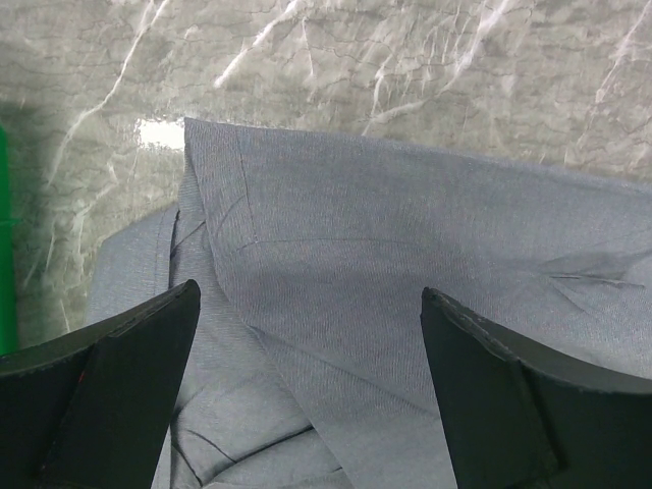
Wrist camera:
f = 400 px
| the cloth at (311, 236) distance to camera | 218 mm |
